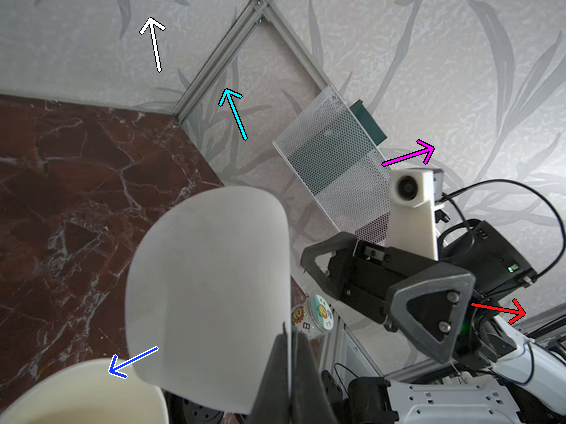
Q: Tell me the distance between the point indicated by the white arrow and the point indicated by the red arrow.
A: 1.074 m.
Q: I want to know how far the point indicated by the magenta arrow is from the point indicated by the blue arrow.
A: 0.675 m.
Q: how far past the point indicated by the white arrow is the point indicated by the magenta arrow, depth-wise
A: 0.099 m.
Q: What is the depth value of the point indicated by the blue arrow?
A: 0.153 m.
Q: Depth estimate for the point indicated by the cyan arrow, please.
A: 0.692 m.
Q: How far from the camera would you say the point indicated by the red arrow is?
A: 0.595 m.
